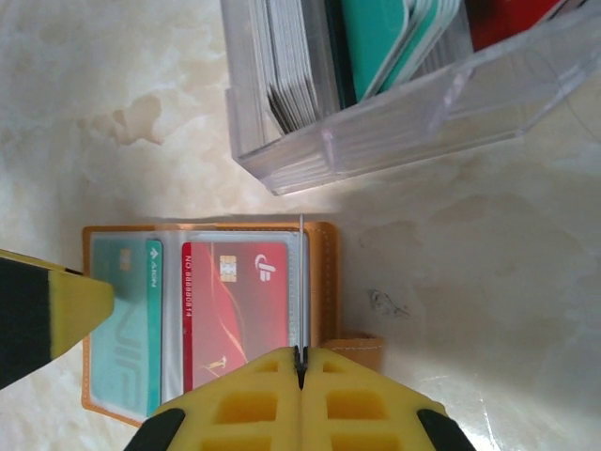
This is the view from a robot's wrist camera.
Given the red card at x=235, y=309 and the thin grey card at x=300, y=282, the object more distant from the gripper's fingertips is the red card.
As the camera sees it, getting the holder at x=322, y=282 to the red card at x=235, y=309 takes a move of 3 centimetres to the left, 1 centimetre down and 2 centimetres forward.
